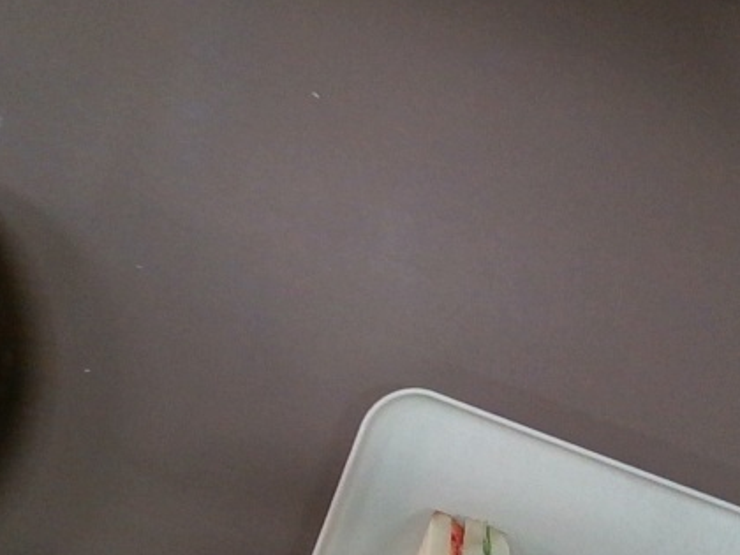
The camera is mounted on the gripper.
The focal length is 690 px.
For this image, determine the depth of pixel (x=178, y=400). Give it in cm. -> 41.6
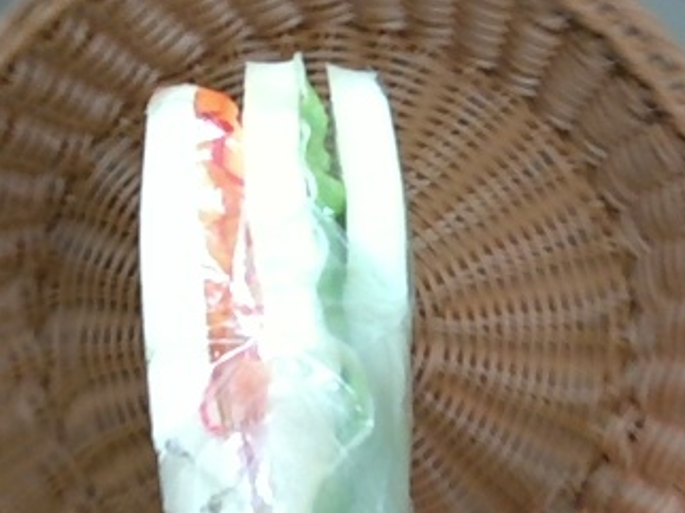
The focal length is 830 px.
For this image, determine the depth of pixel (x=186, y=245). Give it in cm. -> 13.5
